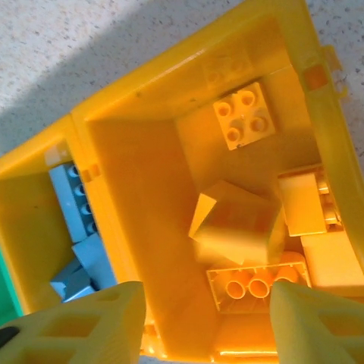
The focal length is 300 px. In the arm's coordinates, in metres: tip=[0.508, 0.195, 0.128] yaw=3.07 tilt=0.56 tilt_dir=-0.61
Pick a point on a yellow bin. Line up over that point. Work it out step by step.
Yellow bin: at (148, 148)
Going straight down, the gripper lands at: (276, 225)
Error right in the image ≈ -0.075 m
Error up in the image ≈ 0.041 m
Image right, in the arm's axes = (cos(yaw), sin(yaw)) = (cos(3.07), sin(3.07)) = (-0.997, 0.072)
Image up, in the arm's axes = (-sin(yaw), cos(yaw)) = (-0.072, -0.997)
Move = error right × image right + error up × image up = -0.075 × (-0.997, 0.072) + 0.041 × (-0.072, -0.997) = (0.072, -0.046) m
New position = tip + move = (0.508, 0.195) + (0.072, -0.046) = (0.580, 0.149) m
Length of the move = √(0.072² + (-0.046)²) = 0.085 m
Lined up before the move (within 0.02 m)? 0.085 ≥ 0.02, so no
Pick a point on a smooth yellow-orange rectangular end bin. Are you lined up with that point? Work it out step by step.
Smooth yellow-orange rectangular end bin: at (339, 173)
Going straight down, the gripper lands at: (276, 225)
Error right in the image ≈ 0.033 m
Error up in the image ≈ 0.036 m
Image right, in the arm's axes = (cos(yaw), sin(yaw)) = (cos(3.07), sin(3.07)) = (-0.997, 0.072)
Image up, in the arm's axes = (-sin(yaw), cos(yaw)) = (-0.072, -0.997)
Move = error right × image right + error up × image up = 0.033 × (-0.997, 0.072) + 0.036 × (-0.072, -0.997) = (-0.035, -0.034) m
New position = tip + move = (0.508, 0.195) + (-0.035, -0.034) = (0.473, 0.161) m
Length of the move = √((-0.035)² + (-0.034)²) = 0.049 m
Lined up (within 0.02 m)? 0.049 ≥ 0.02, so no
